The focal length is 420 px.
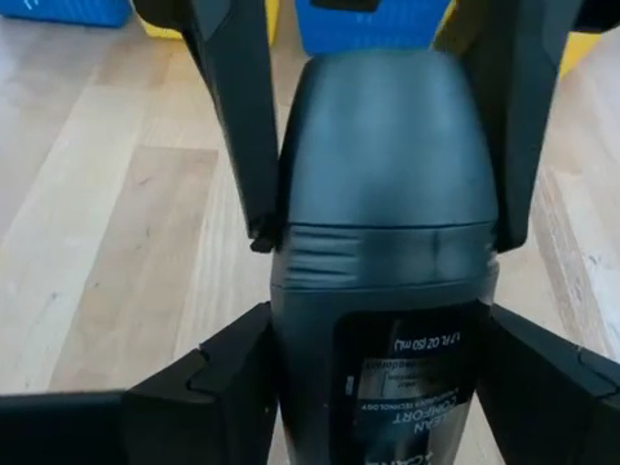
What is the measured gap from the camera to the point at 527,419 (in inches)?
2.90

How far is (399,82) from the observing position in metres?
0.078

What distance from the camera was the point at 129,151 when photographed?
9.87 inches

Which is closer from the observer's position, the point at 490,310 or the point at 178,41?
the point at 490,310

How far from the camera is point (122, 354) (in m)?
0.185

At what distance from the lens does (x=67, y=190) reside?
0.233 meters

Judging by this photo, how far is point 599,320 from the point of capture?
0.659 ft

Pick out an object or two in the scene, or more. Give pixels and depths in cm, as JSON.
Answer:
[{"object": "dark grey bottle", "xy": [384, 233], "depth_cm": 7.4}]

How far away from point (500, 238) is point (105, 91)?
276mm

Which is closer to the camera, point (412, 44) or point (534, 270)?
point (534, 270)

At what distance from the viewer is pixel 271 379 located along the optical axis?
0.086 meters

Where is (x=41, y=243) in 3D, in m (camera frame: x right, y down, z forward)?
(-0.132, 0.005, 0.214)

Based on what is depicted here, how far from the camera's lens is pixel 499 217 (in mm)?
85

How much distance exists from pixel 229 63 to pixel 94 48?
0.285 m

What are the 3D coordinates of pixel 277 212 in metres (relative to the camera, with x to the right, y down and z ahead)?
(-0.006, -0.004, 0.082)

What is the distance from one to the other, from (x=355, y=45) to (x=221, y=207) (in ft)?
0.511

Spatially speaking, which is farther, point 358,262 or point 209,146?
point 209,146
